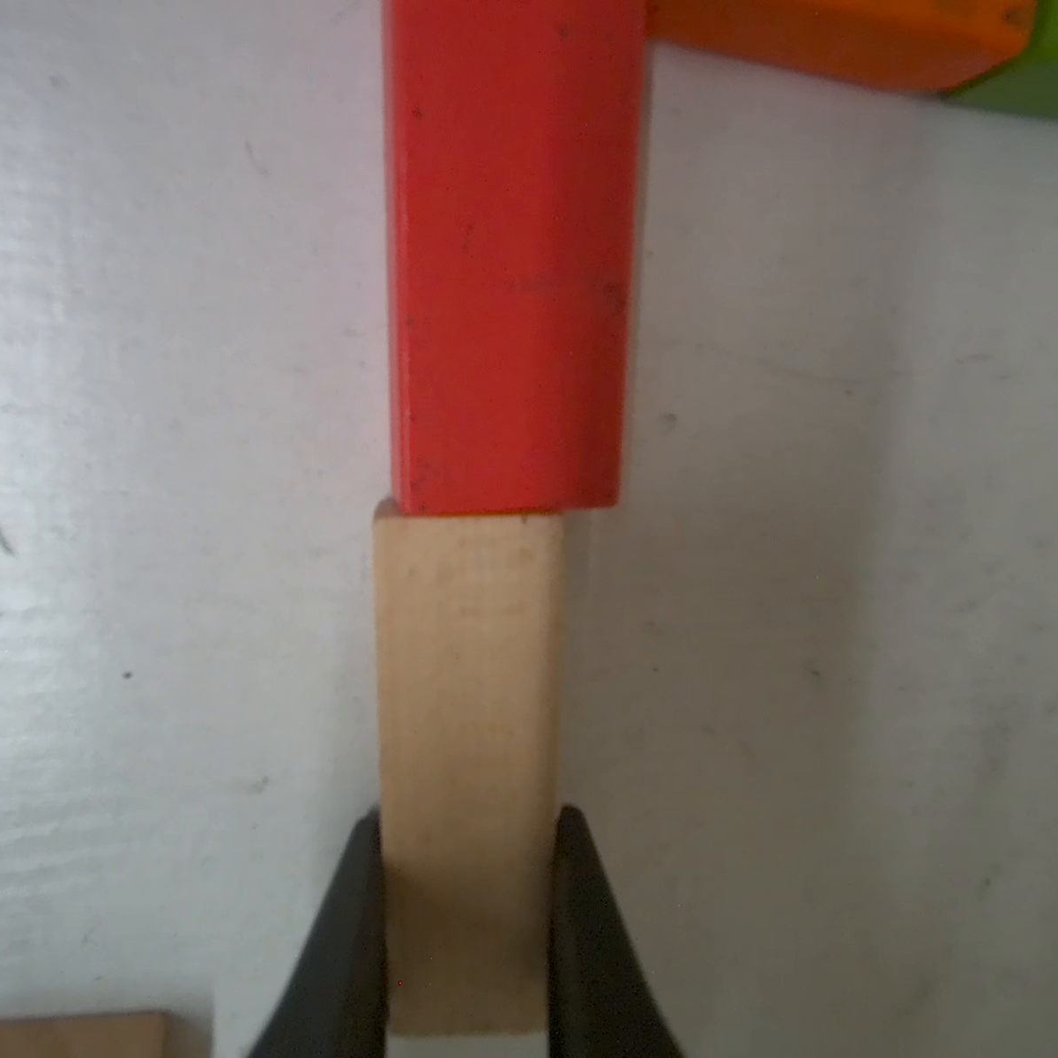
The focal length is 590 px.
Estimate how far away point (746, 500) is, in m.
0.10
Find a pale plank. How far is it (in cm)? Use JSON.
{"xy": [464, 660], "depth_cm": 7.6}
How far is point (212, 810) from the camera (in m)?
0.09
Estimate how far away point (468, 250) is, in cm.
6.6
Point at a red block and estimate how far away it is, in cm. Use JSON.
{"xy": [510, 257], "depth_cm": 6.7}
